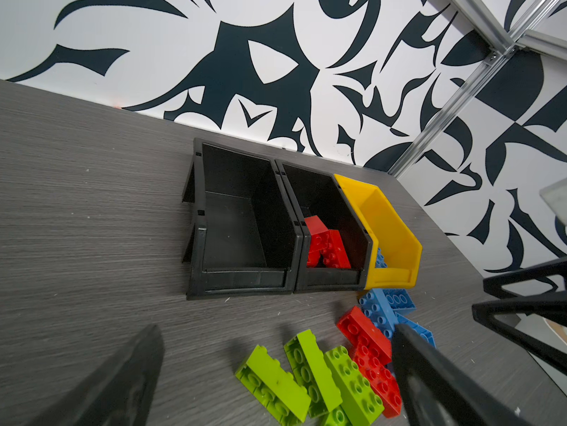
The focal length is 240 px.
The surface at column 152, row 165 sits 14.1 inches from the camera.
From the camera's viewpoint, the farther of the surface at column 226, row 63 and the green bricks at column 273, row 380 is the surface at column 226, row 63.
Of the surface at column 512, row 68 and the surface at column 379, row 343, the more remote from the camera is the surface at column 512, row 68.
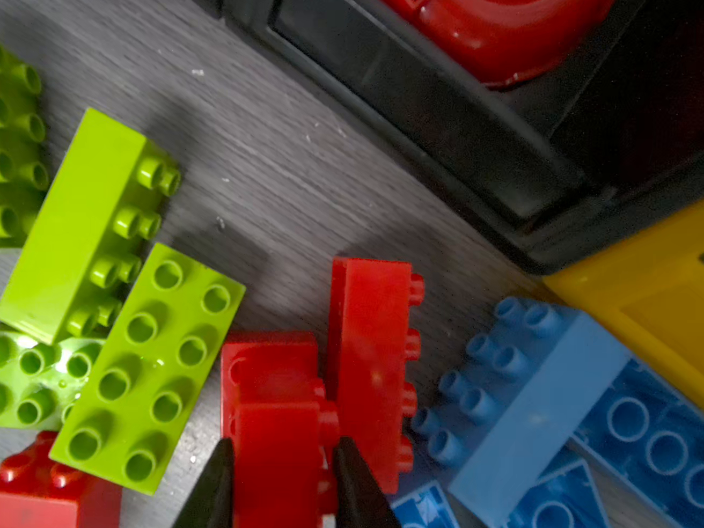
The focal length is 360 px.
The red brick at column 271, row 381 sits 3.8 inches from the camera.
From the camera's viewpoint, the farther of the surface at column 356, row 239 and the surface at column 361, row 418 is the surface at column 356, row 239.
